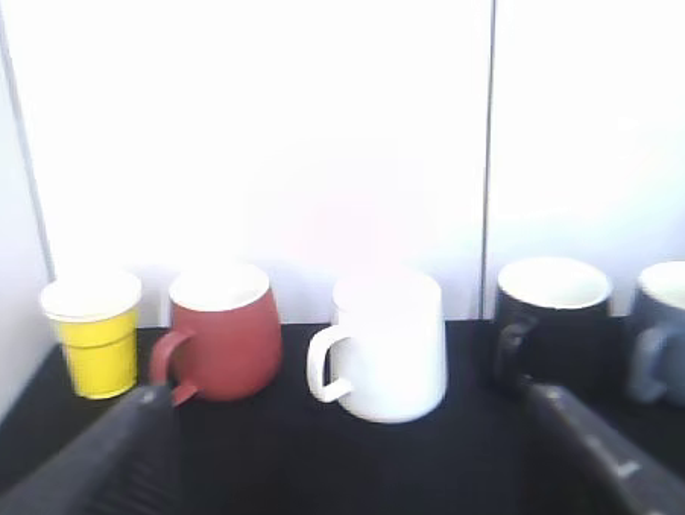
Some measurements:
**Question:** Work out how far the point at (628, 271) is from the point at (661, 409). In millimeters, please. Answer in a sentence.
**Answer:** Measured point to point, the point at (628, 271) and the point at (661, 409) are 165 mm apart.

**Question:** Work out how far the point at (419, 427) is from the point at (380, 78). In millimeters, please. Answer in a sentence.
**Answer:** Measured point to point, the point at (419, 427) and the point at (380, 78) are 279 mm apart.

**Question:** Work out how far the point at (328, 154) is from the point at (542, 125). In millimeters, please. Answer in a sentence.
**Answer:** Measured point to point, the point at (328, 154) and the point at (542, 125) are 181 mm apart.

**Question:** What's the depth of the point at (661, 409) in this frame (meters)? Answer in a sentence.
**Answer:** From where the picture was taken, the point at (661, 409) is about 0.551 m away.

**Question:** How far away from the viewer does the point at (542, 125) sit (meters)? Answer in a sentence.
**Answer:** The point at (542, 125) is at a depth of 0.626 m.

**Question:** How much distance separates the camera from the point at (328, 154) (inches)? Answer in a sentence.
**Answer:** The distance from the camera to the point at (328, 154) is 25.1 in.

